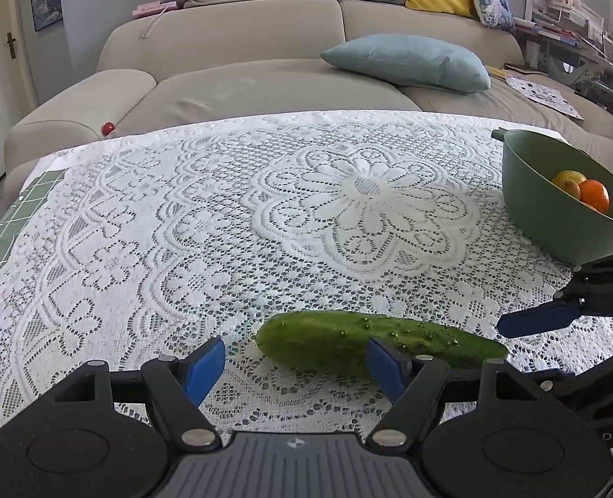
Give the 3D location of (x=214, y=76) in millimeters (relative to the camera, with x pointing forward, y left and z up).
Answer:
(814, 258, 498)

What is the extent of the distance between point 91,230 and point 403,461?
367mm

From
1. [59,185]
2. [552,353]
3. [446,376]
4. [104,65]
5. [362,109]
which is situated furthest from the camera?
[104,65]

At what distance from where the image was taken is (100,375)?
0.248ft

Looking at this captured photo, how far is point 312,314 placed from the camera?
0.605 ft

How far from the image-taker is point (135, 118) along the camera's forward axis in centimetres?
62.9

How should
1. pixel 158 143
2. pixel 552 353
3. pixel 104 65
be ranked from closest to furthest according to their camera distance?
1. pixel 552 353
2. pixel 158 143
3. pixel 104 65

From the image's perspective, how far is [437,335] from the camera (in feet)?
0.551

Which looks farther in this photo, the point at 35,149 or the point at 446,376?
the point at 35,149

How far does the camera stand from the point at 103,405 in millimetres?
60

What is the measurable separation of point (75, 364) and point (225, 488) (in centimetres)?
21.9

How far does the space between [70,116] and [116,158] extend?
0.336 meters

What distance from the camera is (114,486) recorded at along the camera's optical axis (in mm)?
37

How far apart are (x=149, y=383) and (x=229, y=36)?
4.228ft

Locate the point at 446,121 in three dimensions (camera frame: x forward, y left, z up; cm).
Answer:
(55.3, -27.0, 24.9)

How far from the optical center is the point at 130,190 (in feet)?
1.200

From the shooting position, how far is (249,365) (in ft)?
0.641

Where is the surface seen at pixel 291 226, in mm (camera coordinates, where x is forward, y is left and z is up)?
(301, 14, 21)

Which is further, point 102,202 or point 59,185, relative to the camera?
point 59,185

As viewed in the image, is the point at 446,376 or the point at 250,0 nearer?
the point at 446,376

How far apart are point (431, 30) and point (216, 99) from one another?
42.27 inches

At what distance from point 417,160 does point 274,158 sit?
7.51 inches

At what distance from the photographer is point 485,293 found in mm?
239
